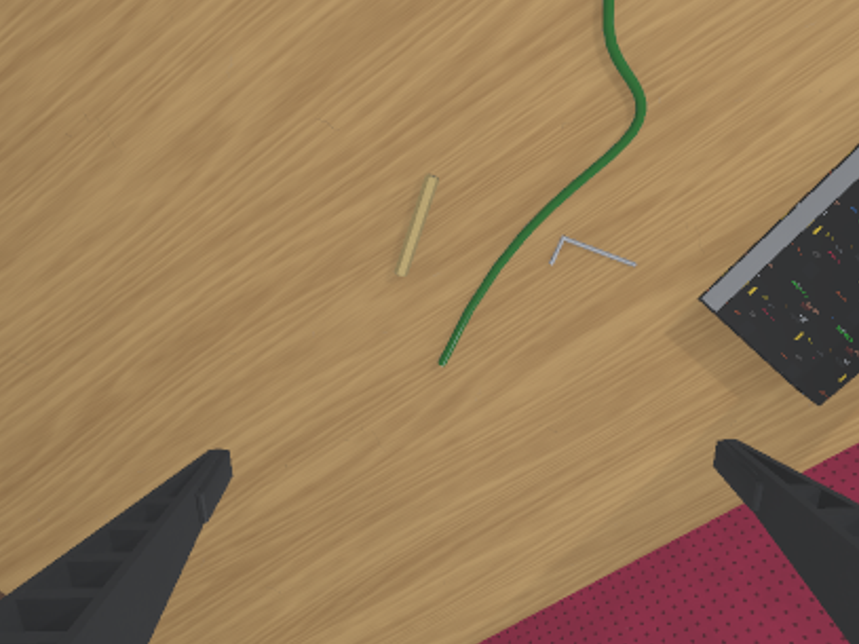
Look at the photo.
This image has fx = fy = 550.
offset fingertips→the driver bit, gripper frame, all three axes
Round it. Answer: Left: 1 centimeter / up: 1 centimeter / forward: 24 centimeters.
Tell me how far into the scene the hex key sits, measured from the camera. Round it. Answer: 37 centimeters.
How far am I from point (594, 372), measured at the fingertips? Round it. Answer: 31 centimeters.
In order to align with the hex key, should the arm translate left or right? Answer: Right.
